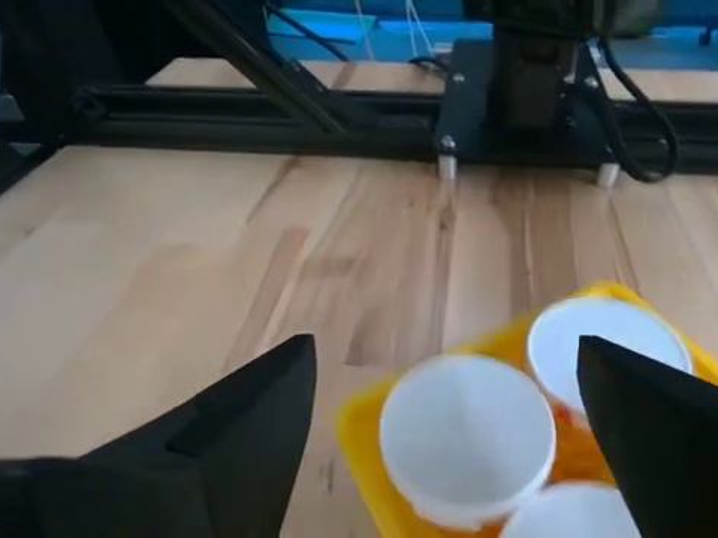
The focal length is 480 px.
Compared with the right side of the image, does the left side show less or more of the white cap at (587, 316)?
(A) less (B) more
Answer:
A
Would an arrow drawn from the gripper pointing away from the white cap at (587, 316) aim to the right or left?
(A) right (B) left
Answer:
B
